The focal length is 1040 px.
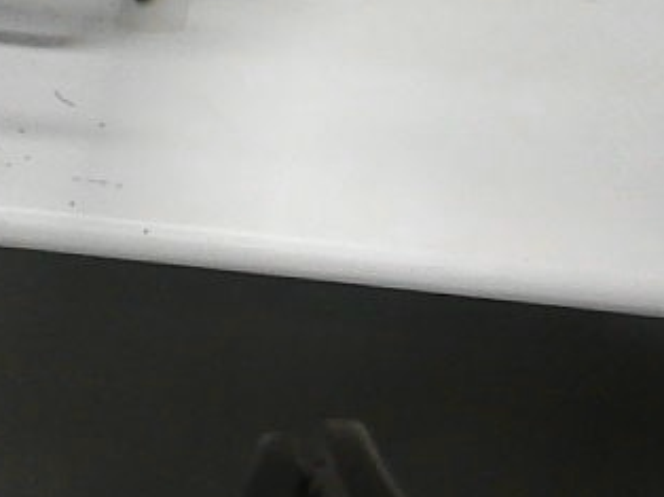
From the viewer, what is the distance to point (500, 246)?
404 millimetres

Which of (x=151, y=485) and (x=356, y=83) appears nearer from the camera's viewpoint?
(x=356, y=83)

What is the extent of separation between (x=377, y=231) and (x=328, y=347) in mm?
718

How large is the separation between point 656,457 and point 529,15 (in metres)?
0.72

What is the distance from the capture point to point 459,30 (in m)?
0.45

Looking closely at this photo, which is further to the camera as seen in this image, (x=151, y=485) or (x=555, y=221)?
(x=151, y=485)

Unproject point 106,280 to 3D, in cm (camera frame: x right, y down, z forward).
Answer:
(-24.7, 3.5, 113.4)

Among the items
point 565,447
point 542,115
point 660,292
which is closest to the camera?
point 660,292

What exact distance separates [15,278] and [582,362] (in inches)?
24.13

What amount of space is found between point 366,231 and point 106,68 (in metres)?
0.13

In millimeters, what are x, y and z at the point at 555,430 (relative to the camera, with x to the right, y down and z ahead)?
(226, 184, 1069)

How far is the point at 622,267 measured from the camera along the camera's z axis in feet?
1.32

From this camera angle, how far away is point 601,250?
0.40 m

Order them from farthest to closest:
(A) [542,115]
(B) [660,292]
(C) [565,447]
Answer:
1. (C) [565,447]
2. (A) [542,115]
3. (B) [660,292]

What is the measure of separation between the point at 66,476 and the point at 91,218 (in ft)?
2.48

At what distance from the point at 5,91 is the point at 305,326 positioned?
2.259 feet

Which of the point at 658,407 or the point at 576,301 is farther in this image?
the point at 658,407

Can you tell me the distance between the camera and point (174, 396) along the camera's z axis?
1113 millimetres

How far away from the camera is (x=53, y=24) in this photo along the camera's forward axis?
1.460 feet

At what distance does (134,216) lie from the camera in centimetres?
40.8

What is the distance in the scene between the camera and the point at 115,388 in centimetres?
112.1

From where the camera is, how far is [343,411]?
3.580 ft

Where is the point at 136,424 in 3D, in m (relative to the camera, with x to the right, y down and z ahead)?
(-0.208, 0.187, 1.108)
